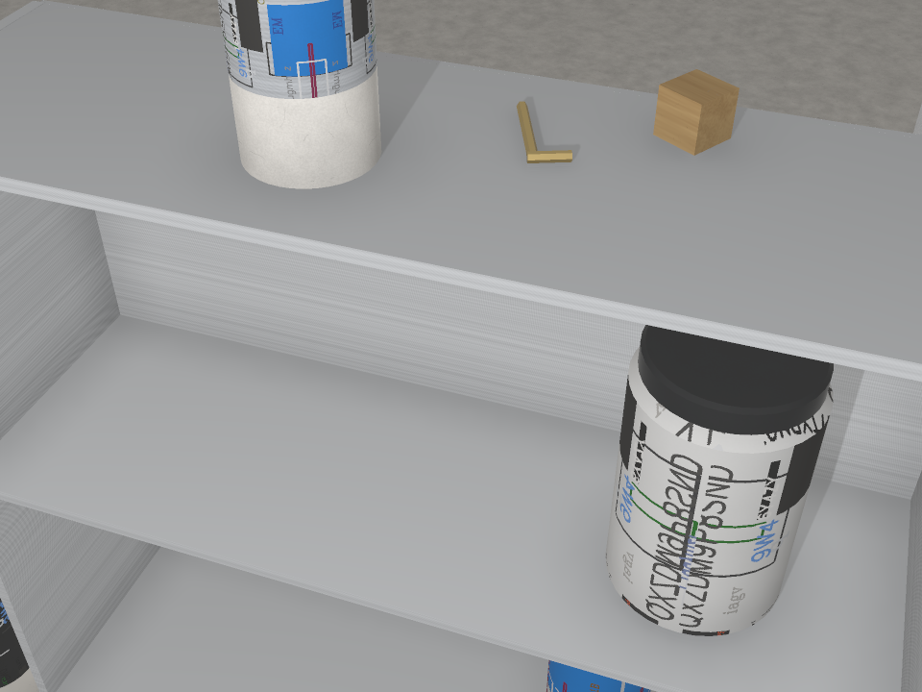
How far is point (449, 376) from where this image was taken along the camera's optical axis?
667mm

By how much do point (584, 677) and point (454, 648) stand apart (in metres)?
0.140

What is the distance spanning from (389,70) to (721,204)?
0.602 feet

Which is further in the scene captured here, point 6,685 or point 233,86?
point 6,685

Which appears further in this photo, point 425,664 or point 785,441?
point 425,664

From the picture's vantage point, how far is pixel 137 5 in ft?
14.690

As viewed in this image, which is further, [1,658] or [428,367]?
[1,658]

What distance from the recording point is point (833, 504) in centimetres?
60.4

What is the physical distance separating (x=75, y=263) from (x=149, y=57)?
177mm

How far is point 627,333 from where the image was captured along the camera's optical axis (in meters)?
0.603

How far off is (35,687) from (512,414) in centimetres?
59.4

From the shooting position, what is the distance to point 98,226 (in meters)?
0.690

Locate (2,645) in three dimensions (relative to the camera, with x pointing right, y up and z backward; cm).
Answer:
(-38.8, -25.3, -94.1)

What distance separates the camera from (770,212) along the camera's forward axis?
0.439 m

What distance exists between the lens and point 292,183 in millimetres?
451

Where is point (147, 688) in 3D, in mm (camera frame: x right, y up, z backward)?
(-214, -233, -759)

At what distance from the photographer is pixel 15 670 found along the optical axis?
966mm
